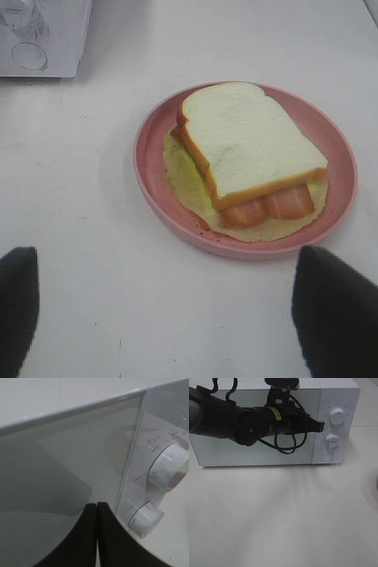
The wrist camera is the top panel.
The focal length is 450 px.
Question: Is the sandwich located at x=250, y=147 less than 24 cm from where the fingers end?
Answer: nope

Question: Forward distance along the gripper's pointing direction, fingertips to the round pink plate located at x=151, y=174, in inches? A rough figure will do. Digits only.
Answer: 12

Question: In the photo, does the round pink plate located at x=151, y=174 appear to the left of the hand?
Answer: yep

